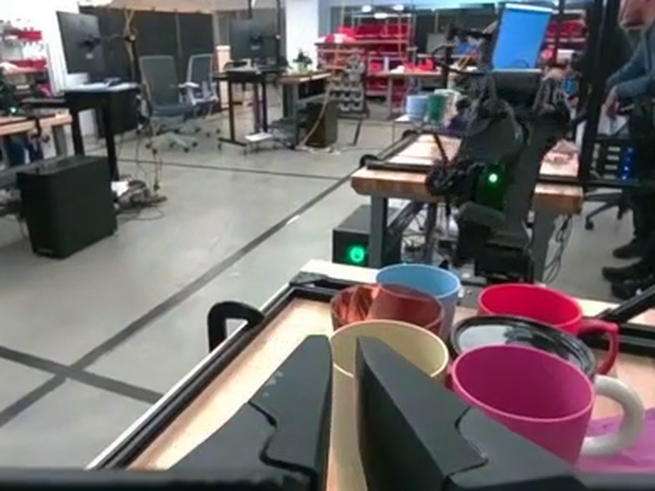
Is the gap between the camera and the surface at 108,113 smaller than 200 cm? No
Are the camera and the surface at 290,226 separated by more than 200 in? No
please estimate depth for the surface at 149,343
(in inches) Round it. 99 in
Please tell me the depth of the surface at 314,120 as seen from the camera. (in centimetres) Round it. 653 cm
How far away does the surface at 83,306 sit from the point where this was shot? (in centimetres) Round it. 285 cm
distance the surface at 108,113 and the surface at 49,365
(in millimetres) 2236 mm
